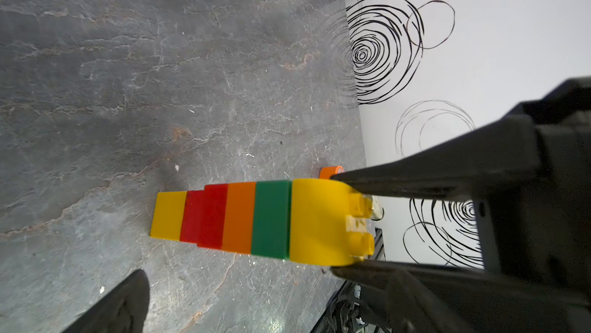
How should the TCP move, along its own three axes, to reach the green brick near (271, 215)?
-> Right by 0.0 inches, then up by 0.3 inches, then forward by 0.9 inches
